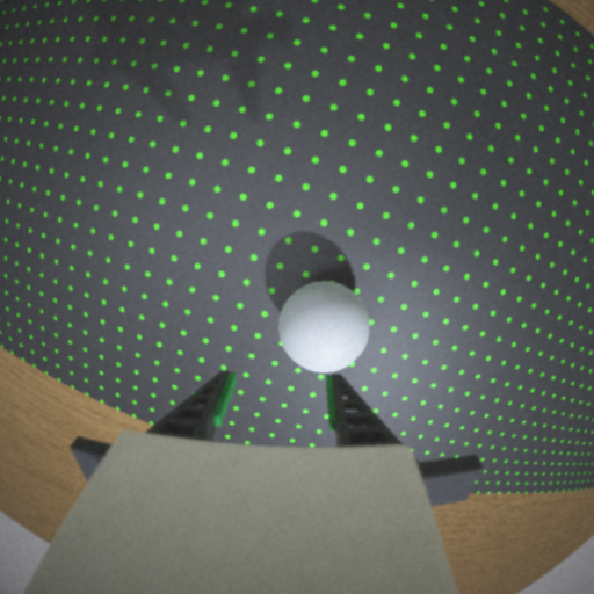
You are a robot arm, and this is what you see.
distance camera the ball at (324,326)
20.9cm
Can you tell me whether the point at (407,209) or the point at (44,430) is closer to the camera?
The point at (407,209)
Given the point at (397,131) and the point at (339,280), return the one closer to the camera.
The point at (397,131)
